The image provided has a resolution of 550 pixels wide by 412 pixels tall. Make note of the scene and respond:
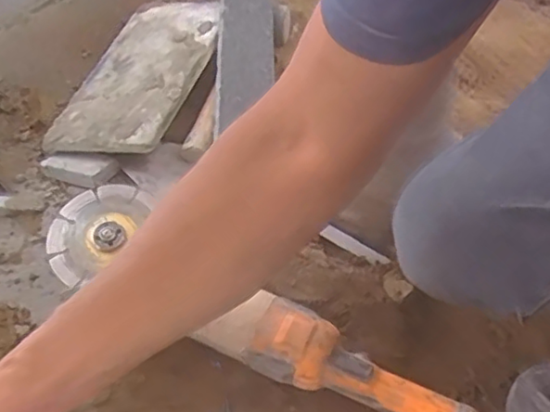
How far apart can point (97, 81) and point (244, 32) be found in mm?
210

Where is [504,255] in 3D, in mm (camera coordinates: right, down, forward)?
(163, 35, 456)

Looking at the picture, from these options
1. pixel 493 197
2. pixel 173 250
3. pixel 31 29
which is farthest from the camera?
pixel 31 29

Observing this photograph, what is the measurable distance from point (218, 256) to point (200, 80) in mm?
461

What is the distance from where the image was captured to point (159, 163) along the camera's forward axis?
0.755m

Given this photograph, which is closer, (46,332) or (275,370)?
(46,332)

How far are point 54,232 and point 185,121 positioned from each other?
11.23 inches

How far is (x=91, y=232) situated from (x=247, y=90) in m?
0.332

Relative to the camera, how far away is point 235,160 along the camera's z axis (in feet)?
1.270

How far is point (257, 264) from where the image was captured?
0.401 metres

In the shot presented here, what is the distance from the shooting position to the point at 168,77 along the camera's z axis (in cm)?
80.2

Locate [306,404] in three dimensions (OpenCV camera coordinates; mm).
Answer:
(27, 176, 556)

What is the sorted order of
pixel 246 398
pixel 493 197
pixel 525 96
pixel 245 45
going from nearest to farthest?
pixel 493 197 → pixel 525 96 → pixel 246 398 → pixel 245 45

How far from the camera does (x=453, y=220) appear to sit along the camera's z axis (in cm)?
46.5

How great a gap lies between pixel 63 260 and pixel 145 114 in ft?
0.892

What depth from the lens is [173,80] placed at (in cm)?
79.5

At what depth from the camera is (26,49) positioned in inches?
37.30

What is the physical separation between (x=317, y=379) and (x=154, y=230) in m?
0.217

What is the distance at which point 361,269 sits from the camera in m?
0.638

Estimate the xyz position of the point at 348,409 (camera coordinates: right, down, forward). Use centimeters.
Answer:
(6.4, 18.0, 55.6)

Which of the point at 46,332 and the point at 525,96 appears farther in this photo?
the point at 525,96

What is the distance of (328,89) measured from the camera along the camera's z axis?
1.114 ft

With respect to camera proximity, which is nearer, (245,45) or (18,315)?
(18,315)
